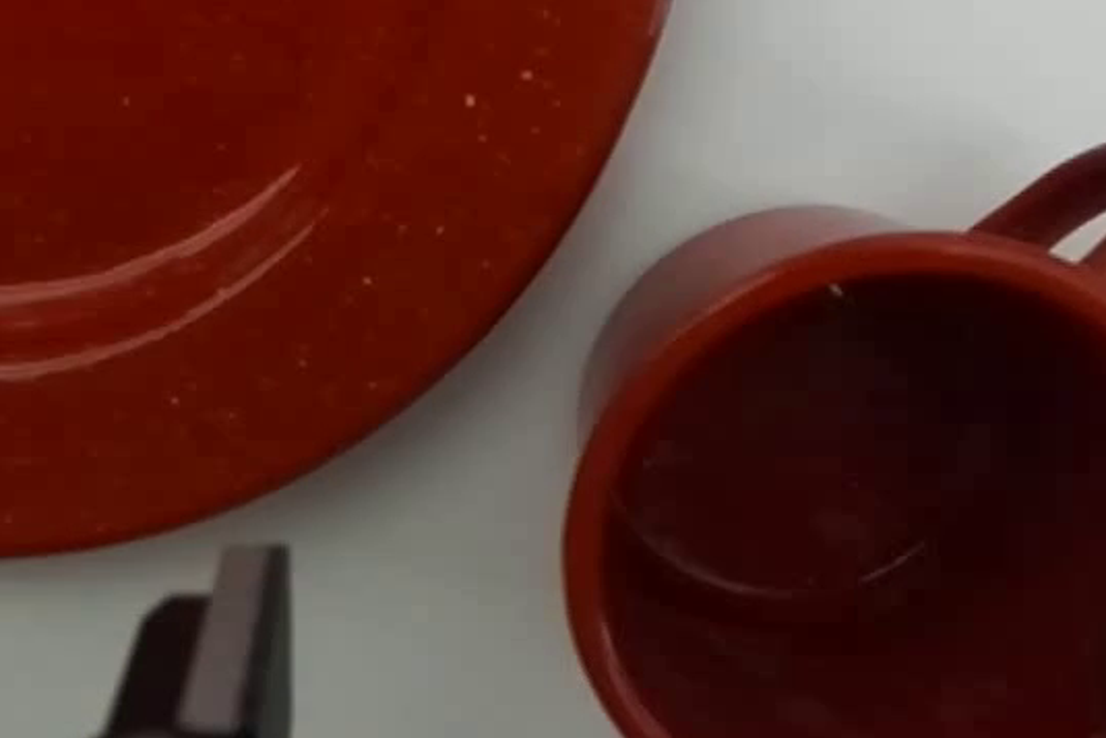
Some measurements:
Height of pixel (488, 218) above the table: 1.5 centimetres
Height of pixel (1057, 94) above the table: 0.0 centimetres
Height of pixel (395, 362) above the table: 1.5 centimetres
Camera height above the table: 28.7 centimetres
